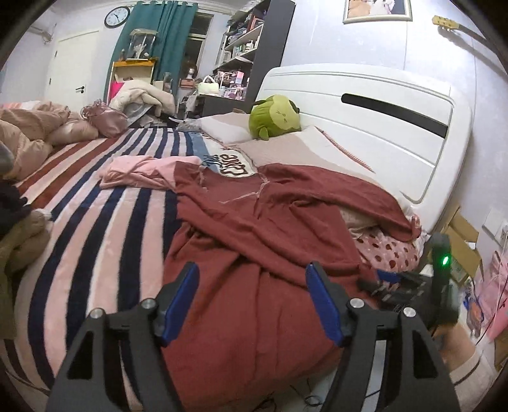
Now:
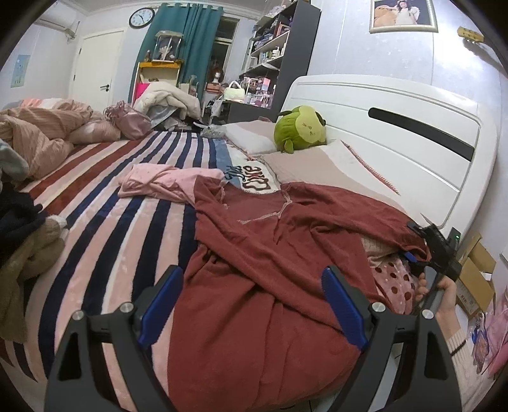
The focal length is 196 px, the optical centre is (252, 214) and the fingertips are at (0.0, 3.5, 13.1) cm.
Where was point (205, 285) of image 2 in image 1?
[190, 259]
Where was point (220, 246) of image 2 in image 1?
[203, 222]
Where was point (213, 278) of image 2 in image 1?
[198, 252]
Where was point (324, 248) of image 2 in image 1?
[305, 221]
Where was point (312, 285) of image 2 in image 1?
[295, 255]
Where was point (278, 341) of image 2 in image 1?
[268, 309]
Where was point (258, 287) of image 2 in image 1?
[243, 258]
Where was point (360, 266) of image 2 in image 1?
[341, 236]
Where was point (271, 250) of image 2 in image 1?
[252, 224]
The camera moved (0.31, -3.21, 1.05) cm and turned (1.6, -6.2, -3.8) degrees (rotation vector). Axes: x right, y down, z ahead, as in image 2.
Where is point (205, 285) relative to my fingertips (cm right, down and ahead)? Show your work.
In image 1: (190, 259)
Lens distortion: too large to triangulate
Estimated depth ≈ 24.4 cm
Right of the camera ≈ -6.3 cm
Down from the camera ≈ 9.6 cm
Offset = (right, down, depth) − fingertips = (-6.3, 9.6, 24.4) − (0.0, 3.5, 13.1) = (-6.3, 6.1, 11.3) cm
If I closed now, would that point be between the fingertips? no
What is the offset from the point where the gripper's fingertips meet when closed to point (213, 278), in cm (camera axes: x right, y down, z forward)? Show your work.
In image 1: (198, 252)
Lens distortion: too large to triangulate
Estimated depth ≈ 25.7 cm
Right of the camera ≈ -5.4 cm
Down from the camera ≈ 9.0 cm
Offset = (right, down, depth) − fingertips = (-5.4, 9.0, 25.7) − (0.0, 3.5, 13.1) = (-5.4, 5.5, 12.6) cm
If I closed now, would that point be between the fingertips? no
